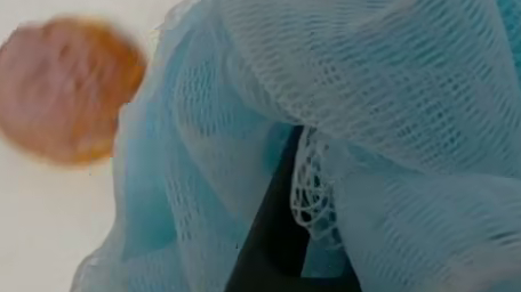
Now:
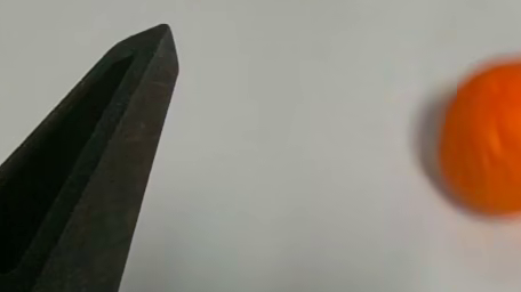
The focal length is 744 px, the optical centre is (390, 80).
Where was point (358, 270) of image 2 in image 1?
out of view
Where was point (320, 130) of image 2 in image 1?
out of view
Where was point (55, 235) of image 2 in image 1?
on the gripper
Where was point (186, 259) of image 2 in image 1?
out of view
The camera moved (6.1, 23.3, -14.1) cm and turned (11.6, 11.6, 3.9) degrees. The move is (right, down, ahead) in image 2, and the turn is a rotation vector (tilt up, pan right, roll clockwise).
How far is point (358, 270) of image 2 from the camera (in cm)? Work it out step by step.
In image 1: out of view, so can't triangulate
Depth by eye ≈ 35.9 cm
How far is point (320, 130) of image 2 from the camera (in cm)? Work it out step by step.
In image 1: out of view, so can't triangulate
Depth by eye ≈ 40.5 cm
